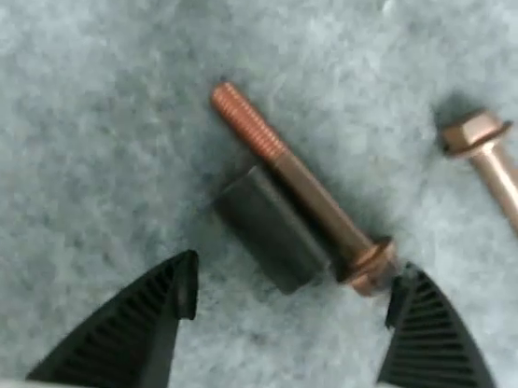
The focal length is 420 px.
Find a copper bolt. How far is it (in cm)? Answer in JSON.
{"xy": [294, 179], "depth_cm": 11.8}
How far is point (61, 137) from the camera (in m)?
0.121
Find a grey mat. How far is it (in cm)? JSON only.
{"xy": [33, 103], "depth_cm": 12.1}
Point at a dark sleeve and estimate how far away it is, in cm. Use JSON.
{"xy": [271, 231], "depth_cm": 11.1}
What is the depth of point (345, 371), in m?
0.122
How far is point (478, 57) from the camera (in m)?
0.135
